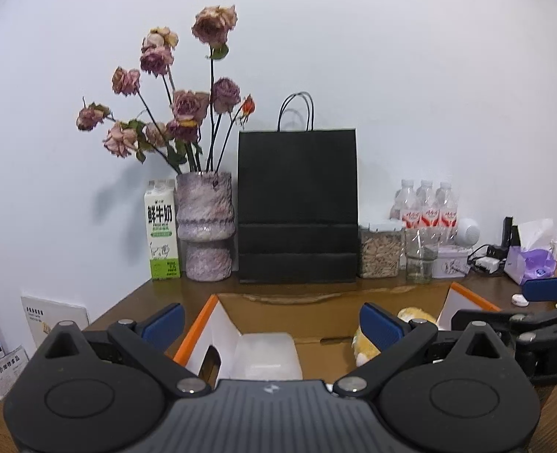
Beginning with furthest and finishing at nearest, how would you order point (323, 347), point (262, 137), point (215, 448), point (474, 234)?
point (474, 234), point (262, 137), point (323, 347), point (215, 448)

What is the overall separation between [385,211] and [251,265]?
37.1 cm

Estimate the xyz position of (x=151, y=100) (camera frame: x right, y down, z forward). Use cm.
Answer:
(-35.2, -35.5, 65.5)

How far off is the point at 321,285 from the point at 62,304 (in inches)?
35.42

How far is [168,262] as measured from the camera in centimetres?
61.0

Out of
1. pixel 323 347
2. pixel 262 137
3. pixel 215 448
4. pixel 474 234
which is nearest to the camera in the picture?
pixel 215 448

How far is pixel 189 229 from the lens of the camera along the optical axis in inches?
22.64

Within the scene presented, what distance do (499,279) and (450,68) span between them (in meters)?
0.615

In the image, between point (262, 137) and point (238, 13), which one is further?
point (238, 13)

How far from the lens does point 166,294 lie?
515mm

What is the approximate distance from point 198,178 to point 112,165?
13.70 inches

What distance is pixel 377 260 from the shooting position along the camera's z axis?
586mm

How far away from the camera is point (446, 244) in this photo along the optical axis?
61.1 centimetres

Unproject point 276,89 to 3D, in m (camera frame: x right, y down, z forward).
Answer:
(-0.004, -0.352, 0.646)

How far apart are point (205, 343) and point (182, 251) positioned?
16.70 inches

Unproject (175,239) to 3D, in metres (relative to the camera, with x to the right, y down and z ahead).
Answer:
(-0.240, 0.029, 0.608)

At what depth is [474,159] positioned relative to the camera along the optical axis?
0.649 m

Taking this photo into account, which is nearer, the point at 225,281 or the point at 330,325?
the point at 330,325

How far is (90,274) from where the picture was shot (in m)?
0.725

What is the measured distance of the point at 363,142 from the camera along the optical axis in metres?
0.658

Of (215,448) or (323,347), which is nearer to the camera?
(215,448)

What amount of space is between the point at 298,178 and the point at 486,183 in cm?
59.8

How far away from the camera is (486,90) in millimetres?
612
